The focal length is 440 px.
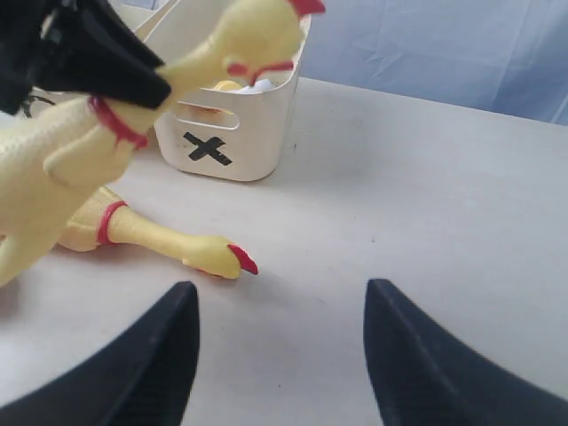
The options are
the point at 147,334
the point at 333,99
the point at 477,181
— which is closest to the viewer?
the point at 147,334

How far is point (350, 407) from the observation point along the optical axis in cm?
38.3

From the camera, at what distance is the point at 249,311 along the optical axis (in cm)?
43.9

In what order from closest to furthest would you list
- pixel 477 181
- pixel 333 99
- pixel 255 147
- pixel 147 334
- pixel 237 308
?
1. pixel 147 334
2. pixel 237 308
3. pixel 255 147
4. pixel 477 181
5. pixel 333 99

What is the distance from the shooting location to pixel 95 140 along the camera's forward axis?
9.48 inches

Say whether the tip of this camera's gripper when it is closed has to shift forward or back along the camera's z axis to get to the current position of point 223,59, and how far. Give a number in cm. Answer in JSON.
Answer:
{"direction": "forward", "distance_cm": 13.2}

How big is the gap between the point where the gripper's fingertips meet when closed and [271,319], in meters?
0.328

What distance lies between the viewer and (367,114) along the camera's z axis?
0.683 metres

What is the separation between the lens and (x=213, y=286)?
456 mm

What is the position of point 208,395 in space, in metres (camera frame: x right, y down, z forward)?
(-0.065, 0.175, 0.383)

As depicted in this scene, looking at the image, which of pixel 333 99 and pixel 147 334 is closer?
pixel 147 334

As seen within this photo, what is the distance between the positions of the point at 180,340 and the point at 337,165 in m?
0.513

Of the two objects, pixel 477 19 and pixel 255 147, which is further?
pixel 477 19

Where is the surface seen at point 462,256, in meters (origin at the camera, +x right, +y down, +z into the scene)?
(0.206, 0.071, 0.504)

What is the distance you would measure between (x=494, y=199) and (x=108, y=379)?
1.918 feet

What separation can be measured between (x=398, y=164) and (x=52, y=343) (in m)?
0.459

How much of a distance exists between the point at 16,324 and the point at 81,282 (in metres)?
0.065

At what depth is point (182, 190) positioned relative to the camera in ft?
1.786

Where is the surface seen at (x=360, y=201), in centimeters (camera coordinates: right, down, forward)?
(9.8, 1.0, 55.3)

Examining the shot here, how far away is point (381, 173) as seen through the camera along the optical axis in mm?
592

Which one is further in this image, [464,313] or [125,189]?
[125,189]

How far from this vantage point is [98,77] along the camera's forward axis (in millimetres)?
223

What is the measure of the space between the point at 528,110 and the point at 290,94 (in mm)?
549

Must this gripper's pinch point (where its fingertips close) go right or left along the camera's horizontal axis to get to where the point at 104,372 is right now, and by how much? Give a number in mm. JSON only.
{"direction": "left", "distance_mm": 30}

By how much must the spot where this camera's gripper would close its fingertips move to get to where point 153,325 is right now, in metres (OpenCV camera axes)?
(-0.026, -0.005, -0.029)

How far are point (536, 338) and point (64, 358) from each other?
45.0 cm

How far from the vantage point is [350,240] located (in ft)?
1.668
